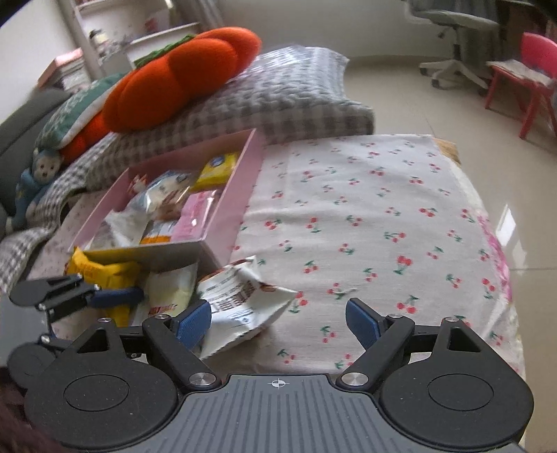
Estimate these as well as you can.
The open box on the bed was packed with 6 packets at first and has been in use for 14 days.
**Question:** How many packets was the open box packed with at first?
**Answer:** The open box was packed with 6 packets at first.

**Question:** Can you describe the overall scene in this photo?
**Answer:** A black gripper reaches over a bed covered with a pale, flower-patterned sheet. An open box of packets sits on the bed with more packets beside it, and cushions are piled behind. A chair on wheels and a red-framed seat stand on the floor in the background.

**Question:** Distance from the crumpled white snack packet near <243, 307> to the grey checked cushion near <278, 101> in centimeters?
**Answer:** Approximately 31.3 centimetres

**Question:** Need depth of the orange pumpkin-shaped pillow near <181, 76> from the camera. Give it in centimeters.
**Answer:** Approximately 35.2 centimetres

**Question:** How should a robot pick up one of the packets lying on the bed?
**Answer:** Pinch it gently by an edge so the contents don't get crushed.

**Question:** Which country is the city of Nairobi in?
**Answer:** Kenya

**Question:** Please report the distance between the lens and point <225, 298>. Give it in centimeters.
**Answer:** Approximately 18.1 centimetres

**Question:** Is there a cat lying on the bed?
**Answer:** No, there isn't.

